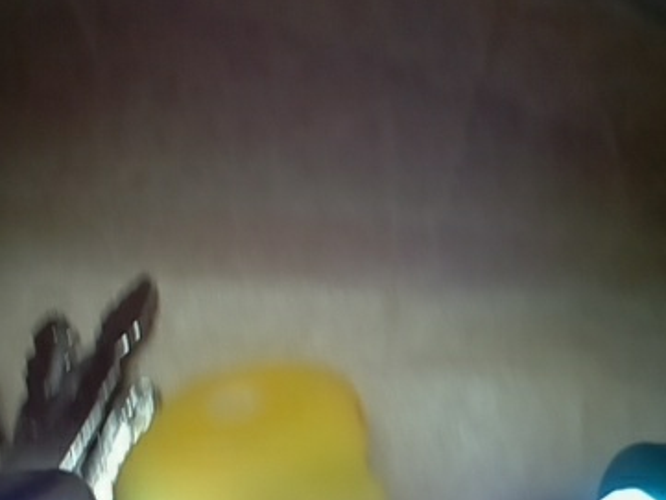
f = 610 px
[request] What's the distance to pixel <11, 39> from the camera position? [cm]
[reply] 11.7 cm.
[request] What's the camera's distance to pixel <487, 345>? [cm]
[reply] 10.3 cm.
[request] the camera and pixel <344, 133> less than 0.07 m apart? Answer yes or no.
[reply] No.
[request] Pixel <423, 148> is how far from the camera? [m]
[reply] 0.113 m.
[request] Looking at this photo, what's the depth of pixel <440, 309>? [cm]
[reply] 10.5 cm.
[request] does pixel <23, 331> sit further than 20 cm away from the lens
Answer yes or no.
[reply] No.
